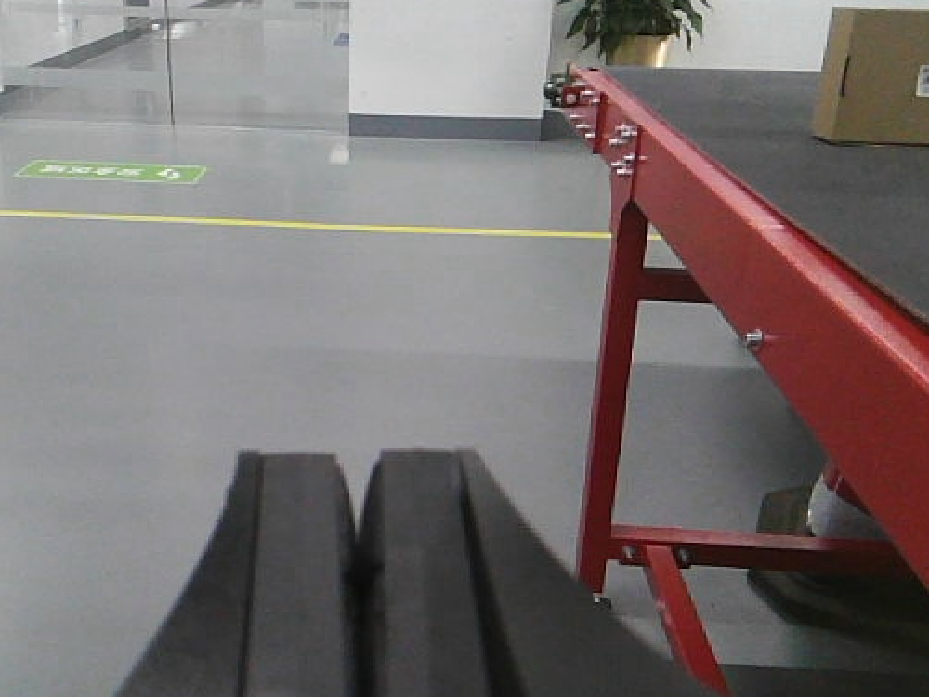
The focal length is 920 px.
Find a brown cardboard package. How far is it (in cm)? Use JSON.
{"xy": [885, 75], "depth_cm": 94.8}
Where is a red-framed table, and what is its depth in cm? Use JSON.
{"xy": [727, 251], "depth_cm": 81.1}
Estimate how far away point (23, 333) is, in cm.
227.6
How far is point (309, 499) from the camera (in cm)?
10.4
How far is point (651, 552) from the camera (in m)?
1.36
